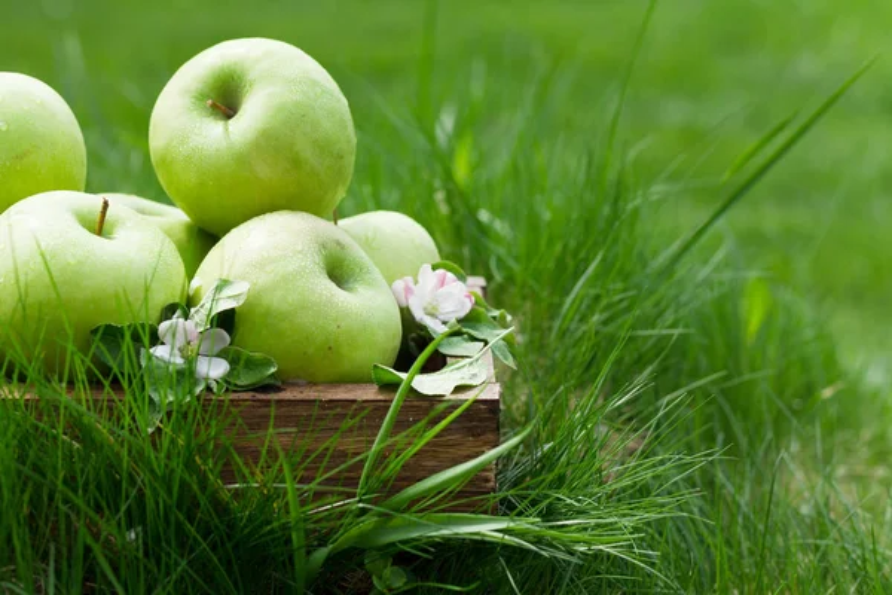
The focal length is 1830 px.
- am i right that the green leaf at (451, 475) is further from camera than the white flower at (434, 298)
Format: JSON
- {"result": false}
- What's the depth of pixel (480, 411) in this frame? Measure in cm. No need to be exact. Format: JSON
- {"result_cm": 65}
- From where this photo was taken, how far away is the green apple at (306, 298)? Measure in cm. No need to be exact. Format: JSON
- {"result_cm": 68}
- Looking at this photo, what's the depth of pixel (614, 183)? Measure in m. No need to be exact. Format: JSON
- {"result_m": 0.98}
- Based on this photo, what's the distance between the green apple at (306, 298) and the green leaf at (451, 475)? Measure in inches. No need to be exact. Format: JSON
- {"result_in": 4}
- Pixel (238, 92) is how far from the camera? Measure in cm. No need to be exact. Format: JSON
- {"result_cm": 74}
